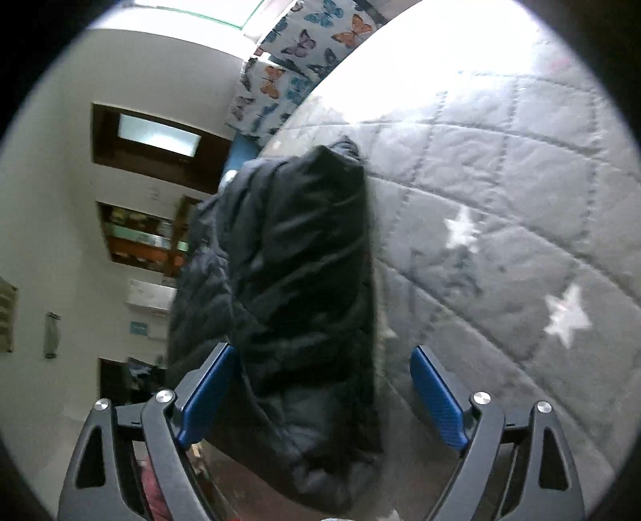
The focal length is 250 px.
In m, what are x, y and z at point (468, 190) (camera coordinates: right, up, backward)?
(0.075, 0.044, -0.104)

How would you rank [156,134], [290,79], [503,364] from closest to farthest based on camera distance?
[503,364] → [290,79] → [156,134]

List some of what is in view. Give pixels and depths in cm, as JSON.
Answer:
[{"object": "wall shelf", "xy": [140, 237], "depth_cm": 292.1}]

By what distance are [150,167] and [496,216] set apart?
3.174m

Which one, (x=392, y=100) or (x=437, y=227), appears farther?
(x=392, y=100)

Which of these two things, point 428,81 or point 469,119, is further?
point 428,81

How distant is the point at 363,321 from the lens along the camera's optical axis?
0.139 meters

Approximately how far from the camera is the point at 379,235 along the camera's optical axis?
0.154 metres

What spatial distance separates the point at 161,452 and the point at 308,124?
36.1cm

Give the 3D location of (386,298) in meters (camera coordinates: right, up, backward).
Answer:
(0.038, -0.012, -0.139)

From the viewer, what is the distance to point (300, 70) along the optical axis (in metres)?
1.176

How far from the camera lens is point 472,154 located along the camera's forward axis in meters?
0.103

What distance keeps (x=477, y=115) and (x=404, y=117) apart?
67 millimetres

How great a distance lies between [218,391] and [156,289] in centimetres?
455.7

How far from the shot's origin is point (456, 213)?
110 millimetres

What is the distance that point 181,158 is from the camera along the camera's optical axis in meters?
2.330

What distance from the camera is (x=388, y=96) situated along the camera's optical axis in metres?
0.174

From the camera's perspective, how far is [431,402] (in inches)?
3.28
